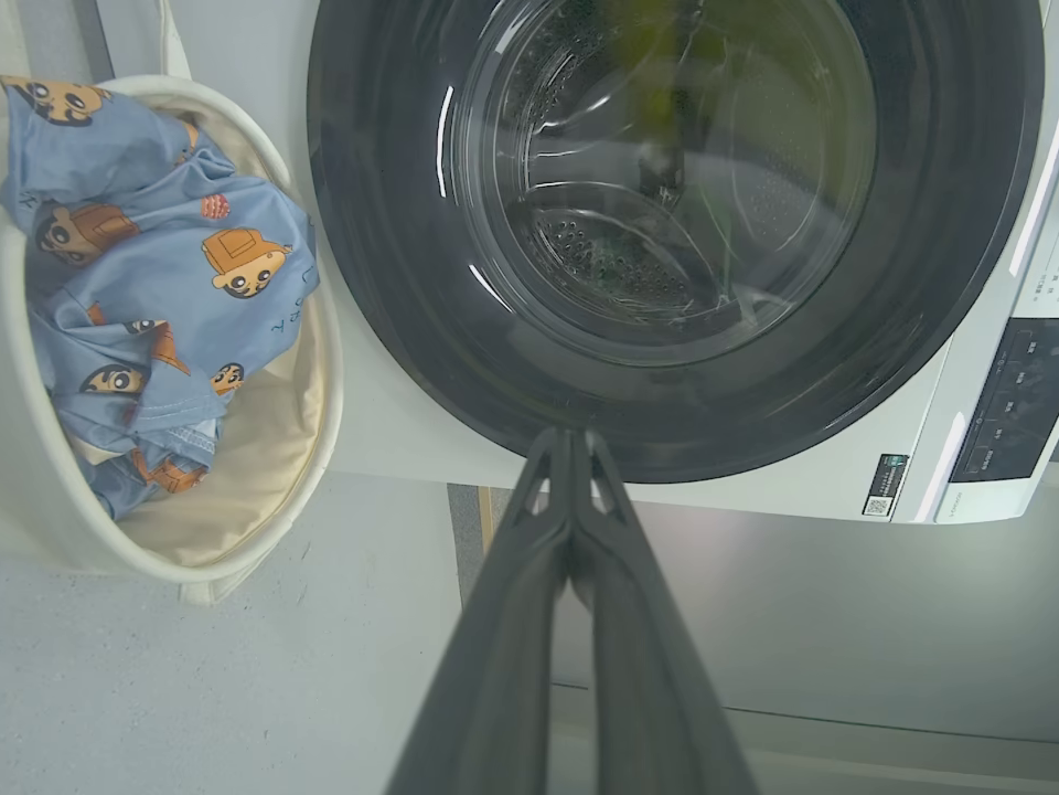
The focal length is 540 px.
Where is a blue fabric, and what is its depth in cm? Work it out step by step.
Position in the image: (173, 274)
Endpoints: (127, 97), (213, 453)
Span in the image = √((213 - 127)² + (453 - 97)²) = 366 px
Actual span ≈ 20.7 cm
Depth = focal length × actual span / span in the image = 540 × 20.7 / 366 = 30.5 cm
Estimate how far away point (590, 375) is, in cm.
45.8
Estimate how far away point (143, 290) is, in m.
0.305
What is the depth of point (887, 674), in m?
1.740
